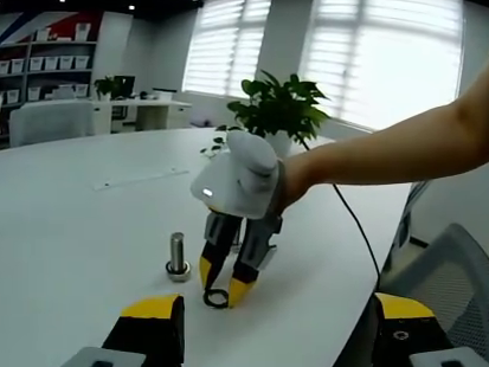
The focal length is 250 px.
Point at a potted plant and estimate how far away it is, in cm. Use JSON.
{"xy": [282, 113], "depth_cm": 98.8}
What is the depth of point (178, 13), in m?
3.840
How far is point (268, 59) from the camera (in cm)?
285.3
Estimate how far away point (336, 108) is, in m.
2.506
